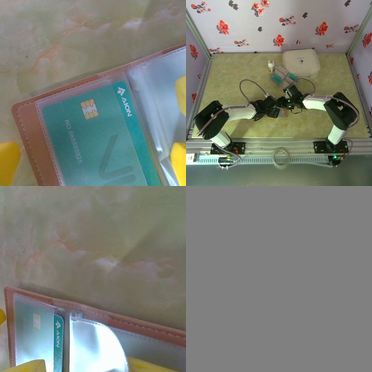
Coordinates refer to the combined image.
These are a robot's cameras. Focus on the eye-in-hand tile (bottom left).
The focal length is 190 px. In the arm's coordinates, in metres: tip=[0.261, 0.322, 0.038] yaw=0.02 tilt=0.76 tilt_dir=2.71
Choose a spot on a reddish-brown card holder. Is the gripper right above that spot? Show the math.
Reddish-brown card holder: at (155, 330)
Going straight down, the gripper lands at: (103, 354)
Offset right in the picture ≈ 0.026 m
Offset up in the picture ≈ 0.017 m
Picture right, in the arm's axes = (cos(yaw), sin(yaw)) = (cos(0.02), sin(0.02)) = (1.000, 0.020)
Picture up, in the arm's axes = (-sin(yaw), cos(yaw)) = (-0.020, 1.000)
Move = offset right × picture right + offset up × picture up = 0.026 × (1.000, 0.020) + 0.017 × (-0.020, 1.000) = (0.026, 0.018) m
Target = tip + move = (0.261, 0.322) + (0.026, 0.018) = (0.287, 0.340) m
Distance to move = √(0.026² + 0.018²) = 0.032 m
Lined up (within 0.02 m)? 0.032 ≥ 0.02, so no
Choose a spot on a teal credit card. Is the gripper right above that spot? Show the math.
Teal credit card: at (57, 341)
Going straight down, the gripper lands at: (103, 354)
Offset right in the picture ≈ -0.036 m
Offset up in the picture ≈ 0.000 m
Picture right, in the arm's axes = (cos(yaw), sin(yaw)) = (cos(0.02), sin(0.02)) = (1.000, 0.020)
Picture up, in the arm's axes = (-sin(yaw), cos(yaw)) = (-0.020, 1.000)
Move = offset right × picture right + offset up × picture up = -0.036 × (1.000, 0.020) + 0.000 × (-0.020, 1.000) = (-0.036, -0.001) m
Target = tip + move = (0.261, 0.322) + (-0.036, -0.001) = (0.225, 0.321) m
Distance to move = √((-0.036)² + (-0.001)²) = 0.036 m
Lined up (within 0.02 m)? 0.036 ≥ 0.02, so no
